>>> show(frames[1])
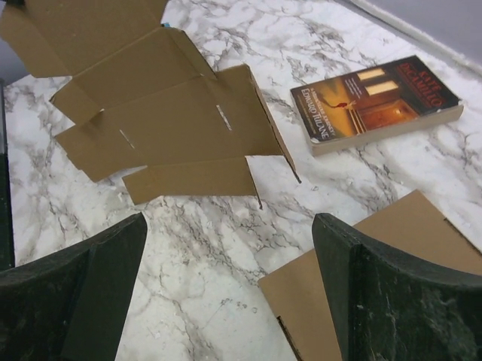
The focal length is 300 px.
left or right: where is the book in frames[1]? right
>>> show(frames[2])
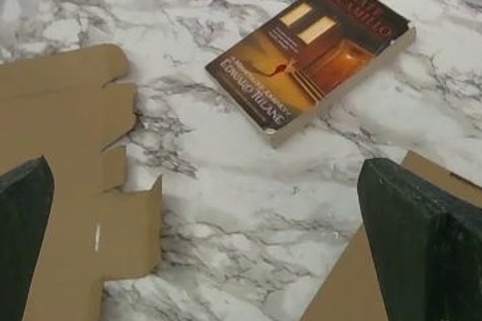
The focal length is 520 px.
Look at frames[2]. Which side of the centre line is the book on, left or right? right
